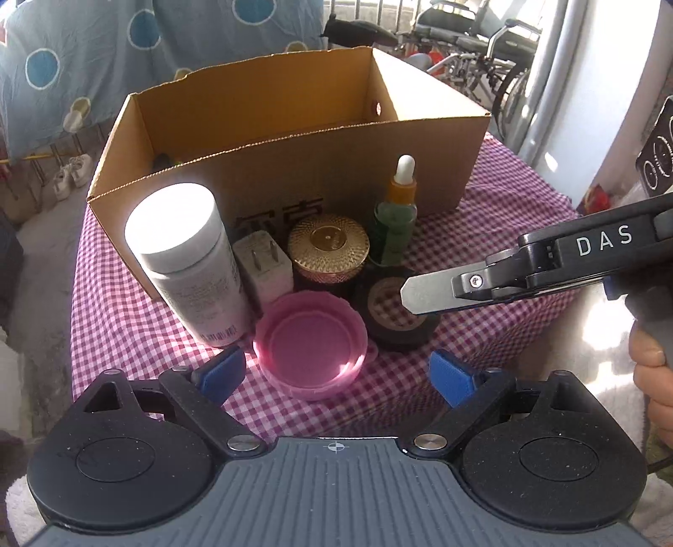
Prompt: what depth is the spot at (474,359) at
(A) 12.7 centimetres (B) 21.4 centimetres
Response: B

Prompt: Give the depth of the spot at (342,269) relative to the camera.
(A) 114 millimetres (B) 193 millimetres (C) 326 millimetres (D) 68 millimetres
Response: B

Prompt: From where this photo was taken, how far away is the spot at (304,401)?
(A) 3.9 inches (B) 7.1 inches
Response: B

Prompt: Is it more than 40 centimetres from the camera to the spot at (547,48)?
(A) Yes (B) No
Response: A

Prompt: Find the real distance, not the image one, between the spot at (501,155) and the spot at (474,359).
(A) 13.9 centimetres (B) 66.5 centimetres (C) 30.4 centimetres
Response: C

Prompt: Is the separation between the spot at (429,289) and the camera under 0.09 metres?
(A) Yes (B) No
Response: B

